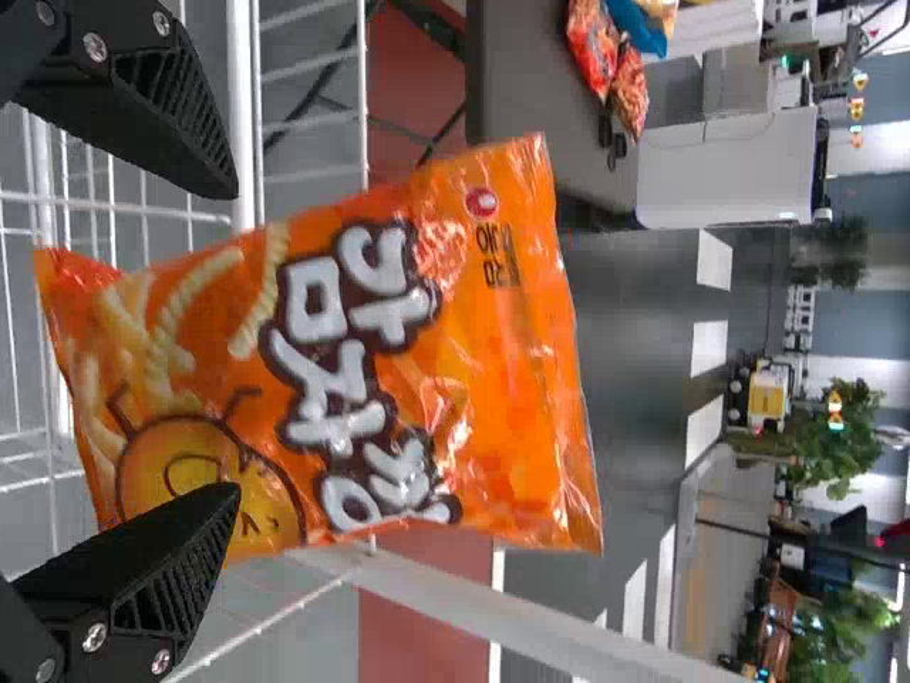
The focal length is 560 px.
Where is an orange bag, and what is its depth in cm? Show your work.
Pixel: (469, 386)
Endpoints: (74, 423), (576, 342)
Span in pixels = sqrt((576 - 74)**2 + (423 - 342)**2) = 508 px
True span ~ 20.8 cm
Depth = focal length * true span / span in pixels = 560 * 20.8 / 508 = 22.9 cm
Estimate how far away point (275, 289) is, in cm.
21.7
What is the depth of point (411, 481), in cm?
21.5
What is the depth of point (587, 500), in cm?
23.3
